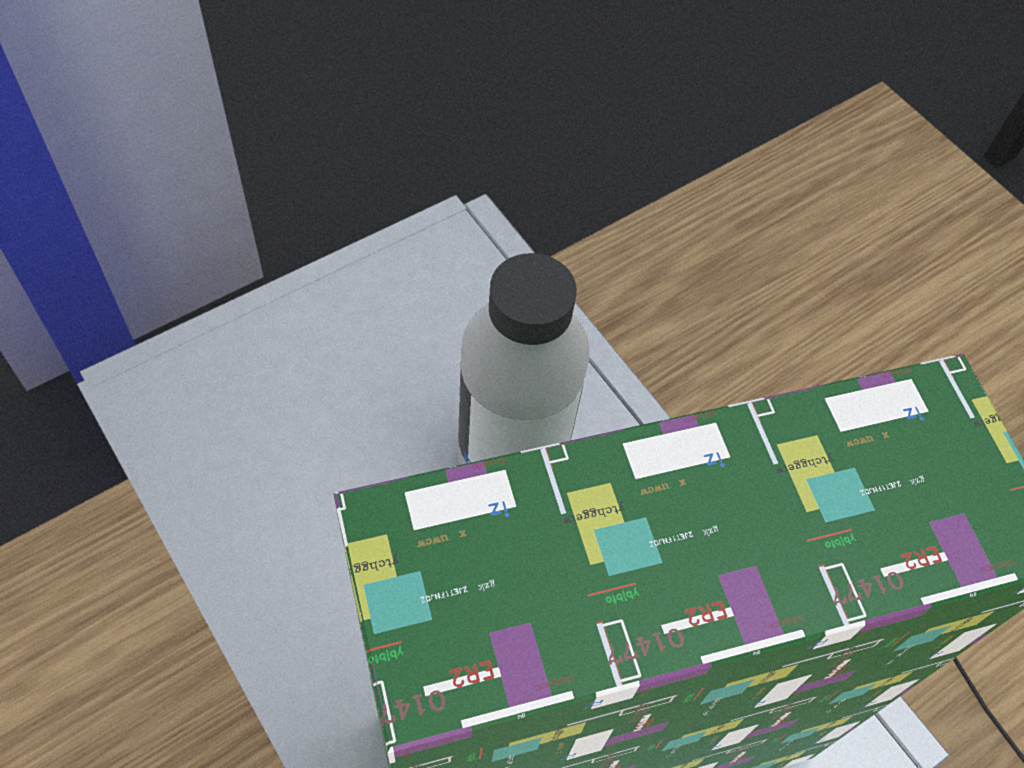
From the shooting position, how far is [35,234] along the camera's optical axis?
128.7 centimetres

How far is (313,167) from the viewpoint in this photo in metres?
2.28

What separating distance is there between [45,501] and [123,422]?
1.53 meters

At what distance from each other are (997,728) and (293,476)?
80.8 cm

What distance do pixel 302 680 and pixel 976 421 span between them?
274mm

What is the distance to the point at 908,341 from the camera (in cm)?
121.4

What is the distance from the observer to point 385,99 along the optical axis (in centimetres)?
238.9

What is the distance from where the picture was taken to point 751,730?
0.31 m

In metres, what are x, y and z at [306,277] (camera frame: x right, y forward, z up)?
(-0.099, 0.518, 0.051)

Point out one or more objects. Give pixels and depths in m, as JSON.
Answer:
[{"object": "bottle", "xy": [522, 361], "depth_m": 0.380}]

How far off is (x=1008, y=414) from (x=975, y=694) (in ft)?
1.06

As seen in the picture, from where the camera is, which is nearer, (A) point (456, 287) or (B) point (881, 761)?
(B) point (881, 761)

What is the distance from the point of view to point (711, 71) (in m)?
2.49

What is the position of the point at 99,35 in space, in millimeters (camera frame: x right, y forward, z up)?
(-573, 1495, 484)

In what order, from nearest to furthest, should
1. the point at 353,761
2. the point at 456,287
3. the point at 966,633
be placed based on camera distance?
the point at 966,633, the point at 353,761, the point at 456,287

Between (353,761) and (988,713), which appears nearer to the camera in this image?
(353,761)

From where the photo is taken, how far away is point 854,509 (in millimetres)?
244

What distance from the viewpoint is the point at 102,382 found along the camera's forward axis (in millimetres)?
483
